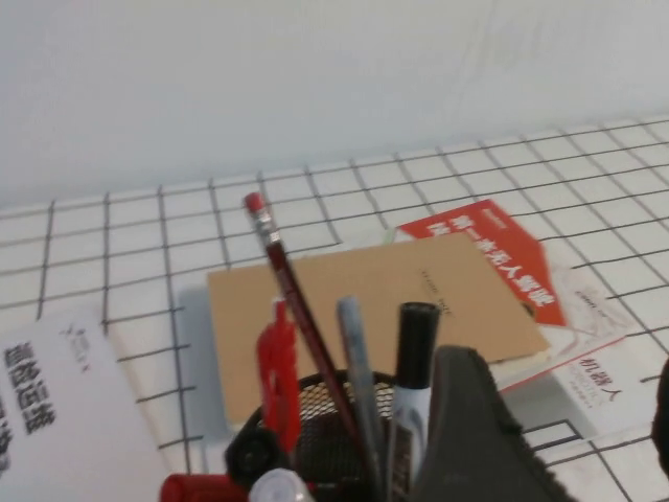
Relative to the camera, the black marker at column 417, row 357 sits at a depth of 22cm.
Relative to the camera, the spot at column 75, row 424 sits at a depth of 38cm.
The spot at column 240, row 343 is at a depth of 40cm.
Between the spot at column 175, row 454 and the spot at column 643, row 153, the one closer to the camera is the spot at column 175, row 454.
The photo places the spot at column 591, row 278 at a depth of 50cm.
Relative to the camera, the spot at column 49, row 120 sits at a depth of 53cm.
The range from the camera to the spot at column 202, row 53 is 52cm.
